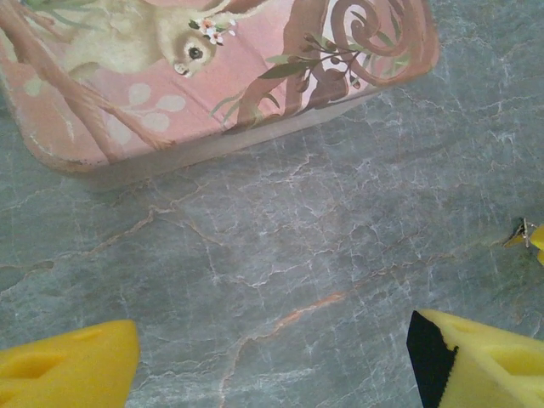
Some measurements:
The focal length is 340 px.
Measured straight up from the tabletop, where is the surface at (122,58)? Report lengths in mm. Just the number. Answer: 85
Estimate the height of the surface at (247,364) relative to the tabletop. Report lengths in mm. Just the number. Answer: 0
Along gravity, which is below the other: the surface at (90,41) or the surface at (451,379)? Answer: surface at (90,41)
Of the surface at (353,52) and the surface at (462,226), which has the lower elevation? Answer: surface at (462,226)
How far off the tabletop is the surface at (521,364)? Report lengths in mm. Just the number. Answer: 150
